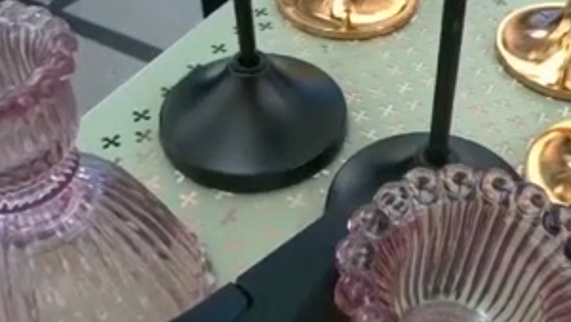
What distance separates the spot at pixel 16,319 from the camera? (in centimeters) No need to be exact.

Around 15 centimeters.

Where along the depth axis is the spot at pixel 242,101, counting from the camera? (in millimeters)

Its depth is about 220 millimeters.

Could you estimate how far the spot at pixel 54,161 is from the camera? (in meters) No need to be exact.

It's about 0.13 meters away.

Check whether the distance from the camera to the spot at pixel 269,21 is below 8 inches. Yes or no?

no

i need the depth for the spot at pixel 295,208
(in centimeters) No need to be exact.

Looks like 21 centimeters.

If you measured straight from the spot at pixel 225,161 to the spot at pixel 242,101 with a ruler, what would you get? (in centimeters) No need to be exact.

2 centimeters or so.

